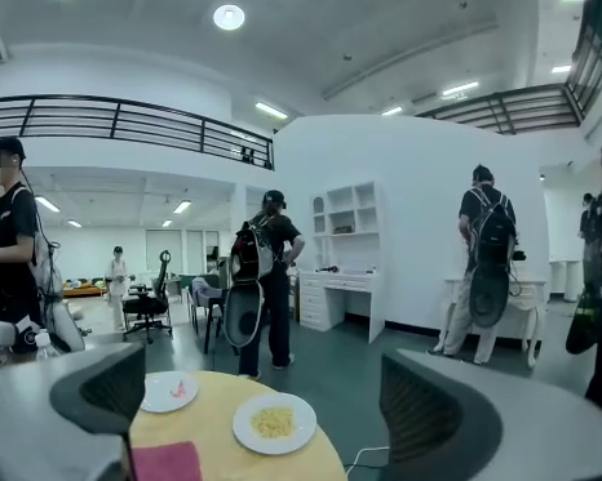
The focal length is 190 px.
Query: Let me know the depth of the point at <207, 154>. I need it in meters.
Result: Somewhere near 2.909 m.
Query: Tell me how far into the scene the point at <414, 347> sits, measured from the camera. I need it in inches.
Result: About 72.3 in.
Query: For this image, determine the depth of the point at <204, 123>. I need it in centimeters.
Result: It's roughly 298.7 cm from the lens.
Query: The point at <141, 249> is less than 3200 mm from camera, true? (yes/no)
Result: No.
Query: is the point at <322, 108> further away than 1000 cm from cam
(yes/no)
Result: No.
